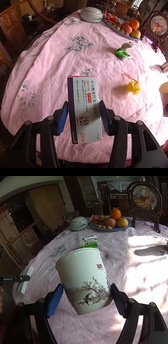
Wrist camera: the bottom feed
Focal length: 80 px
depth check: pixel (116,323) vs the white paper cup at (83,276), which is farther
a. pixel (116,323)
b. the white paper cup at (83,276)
a
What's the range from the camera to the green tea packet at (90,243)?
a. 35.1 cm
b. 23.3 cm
a
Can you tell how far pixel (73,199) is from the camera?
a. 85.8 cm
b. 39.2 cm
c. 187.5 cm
c
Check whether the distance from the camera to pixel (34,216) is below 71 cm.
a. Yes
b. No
b
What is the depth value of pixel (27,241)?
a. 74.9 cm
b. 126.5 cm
a
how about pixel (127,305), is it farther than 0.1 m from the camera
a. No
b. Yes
a
